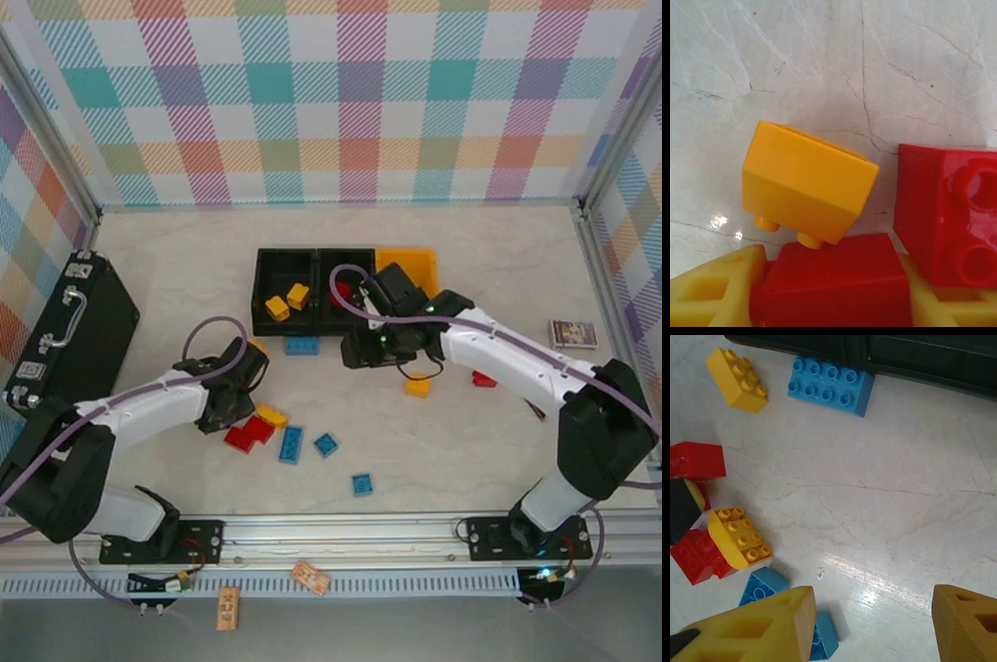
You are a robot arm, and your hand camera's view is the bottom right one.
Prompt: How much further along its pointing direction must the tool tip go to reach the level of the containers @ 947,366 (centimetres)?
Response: around 10.5 centimetres

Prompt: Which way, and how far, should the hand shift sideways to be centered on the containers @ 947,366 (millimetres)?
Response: right by 44 millimetres

